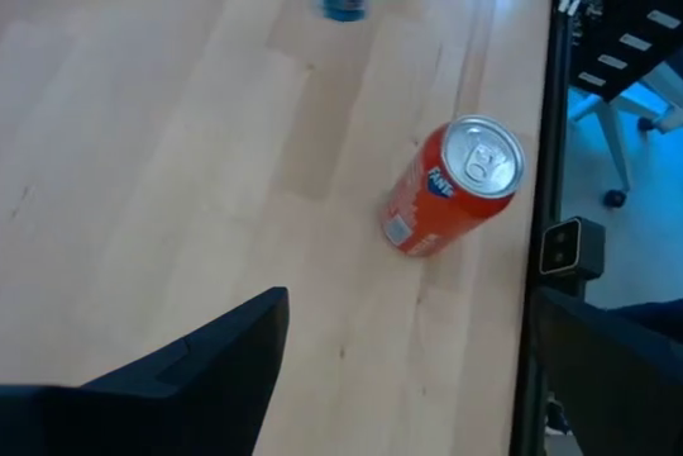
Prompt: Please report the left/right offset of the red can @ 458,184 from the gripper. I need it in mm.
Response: right: 41 millimeters

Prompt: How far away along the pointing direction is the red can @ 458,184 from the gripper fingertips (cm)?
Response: 13.1 centimeters

